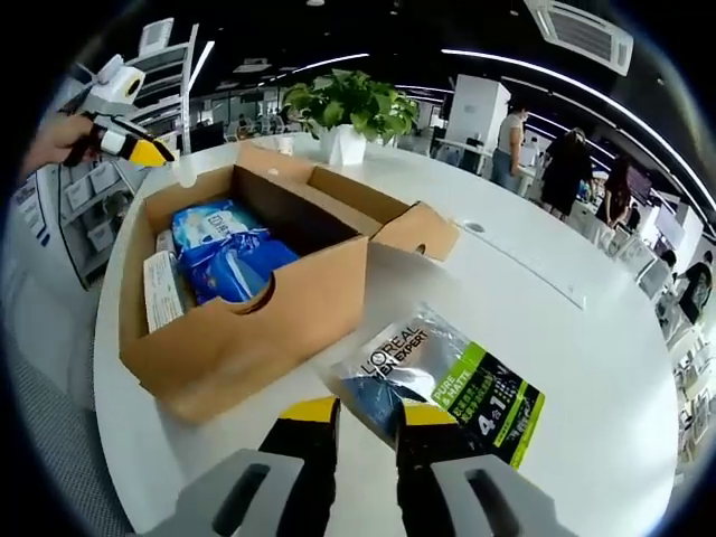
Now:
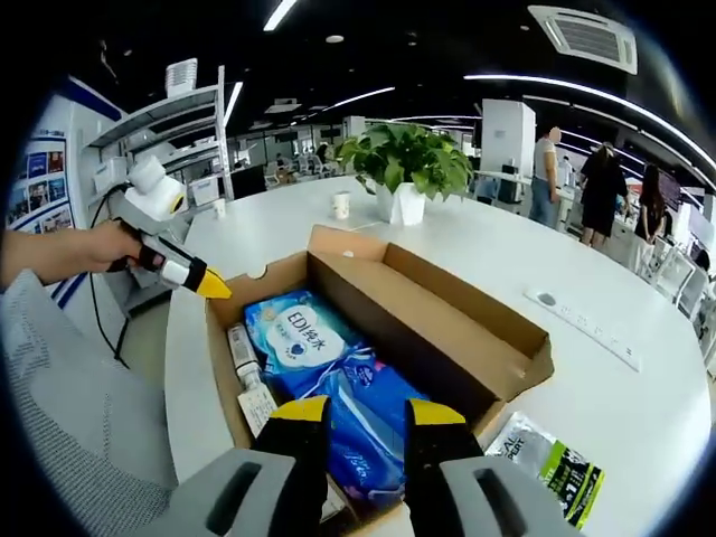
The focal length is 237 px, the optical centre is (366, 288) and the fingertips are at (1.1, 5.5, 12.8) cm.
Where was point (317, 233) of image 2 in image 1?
[245, 149]
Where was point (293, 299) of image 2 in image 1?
[217, 208]
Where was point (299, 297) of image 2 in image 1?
[222, 206]
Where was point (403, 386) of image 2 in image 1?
[283, 249]
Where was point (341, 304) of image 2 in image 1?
[256, 208]
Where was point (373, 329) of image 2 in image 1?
[278, 221]
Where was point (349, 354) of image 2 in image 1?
[246, 233]
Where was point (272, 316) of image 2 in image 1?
[196, 220]
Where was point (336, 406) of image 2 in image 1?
[217, 263]
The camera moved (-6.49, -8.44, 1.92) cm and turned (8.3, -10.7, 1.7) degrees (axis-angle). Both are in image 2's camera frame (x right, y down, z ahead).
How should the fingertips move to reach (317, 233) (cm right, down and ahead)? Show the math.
Match in image 1: (245, 149)
Lens distortion: too large to triangulate
Depth by eye ≈ 32.2 cm
Right of the camera ≈ -7.0 cm
Down from the camera ≈ -7.7 cm
From the fingertips = (right, down, depth) − fingertips = (-7.0, -7.7, 32.2) − (1.1, 5.5, 12.8) = (-8.1, -13.2, 19.4) cm
Between the fingers? no
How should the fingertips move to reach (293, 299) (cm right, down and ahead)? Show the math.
Match in image 1: (217, 208)
Lens distortion: too large to triangulate
Depth by eye ≈ 31.8 cm
Right of the camera ≈ -10.1 cm
Down from the camera ≈ 1.5 cm
From the fingertips = (right, down, depth) − fingertips = (-10.1, 1.5, 31.8) − (1.1, 5.5, 12.8) = (-11.2, -4.0, 19.0) cm
Between the fingers? no
